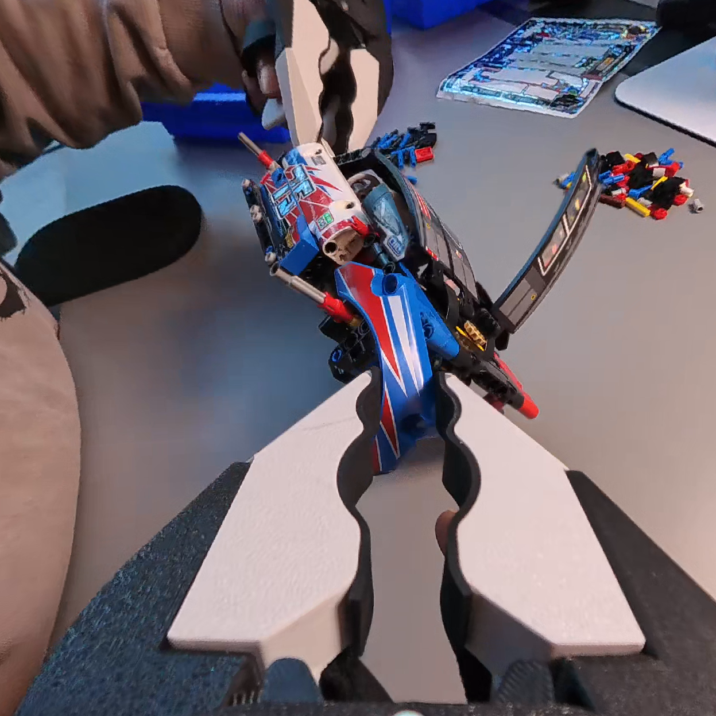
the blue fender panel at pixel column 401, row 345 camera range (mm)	147
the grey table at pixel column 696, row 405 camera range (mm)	226
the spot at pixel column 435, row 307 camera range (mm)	180
